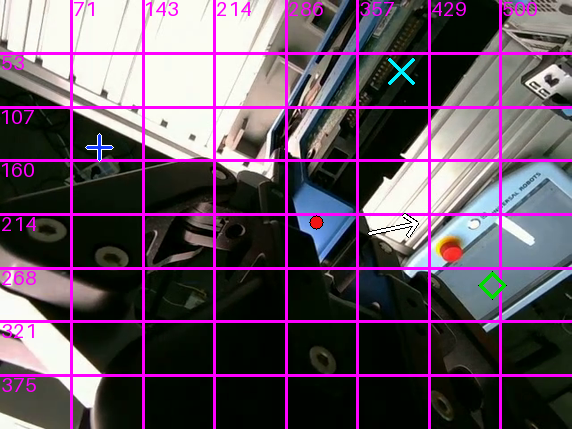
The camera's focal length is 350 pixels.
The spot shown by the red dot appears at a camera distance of 12.9 cm.
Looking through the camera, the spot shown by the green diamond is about 56.2 cm away.
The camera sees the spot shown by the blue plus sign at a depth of 133.5 cm.
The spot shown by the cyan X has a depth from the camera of 11.1 cm.
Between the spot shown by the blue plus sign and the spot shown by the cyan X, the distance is 144.5 cm.
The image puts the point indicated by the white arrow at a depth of 54.0 cm.
